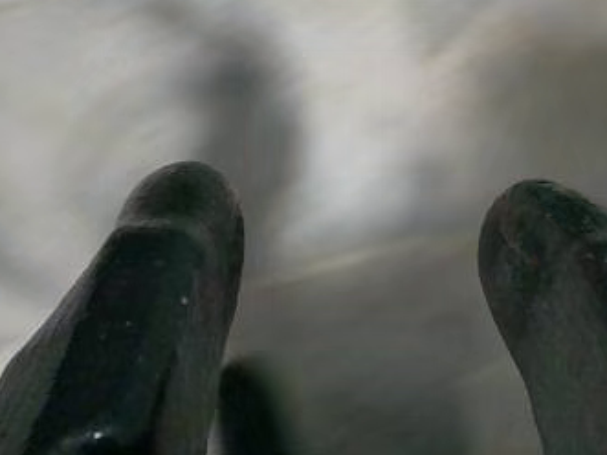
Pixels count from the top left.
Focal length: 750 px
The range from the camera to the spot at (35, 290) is 0.63 m.
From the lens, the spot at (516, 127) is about 0.73 m away.
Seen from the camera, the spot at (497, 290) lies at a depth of 0.10 m.
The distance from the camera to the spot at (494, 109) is 0.73 m.
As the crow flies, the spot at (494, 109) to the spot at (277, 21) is 0.23 m.
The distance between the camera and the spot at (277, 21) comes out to 0.70 m.
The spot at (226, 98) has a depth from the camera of 0.68 m.
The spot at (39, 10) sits 0.69 m from the camera.
